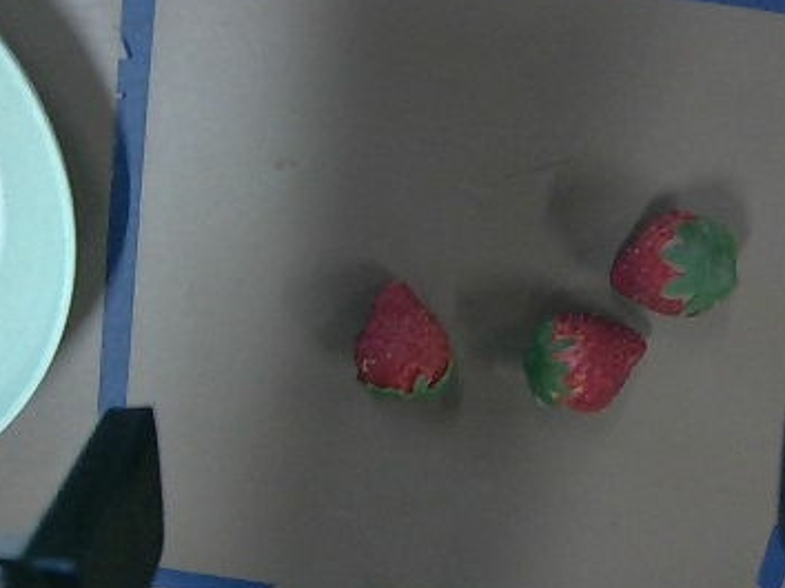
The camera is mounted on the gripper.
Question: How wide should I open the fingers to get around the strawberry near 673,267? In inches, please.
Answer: 1.2in

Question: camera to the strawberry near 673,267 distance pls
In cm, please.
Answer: 29.8cm

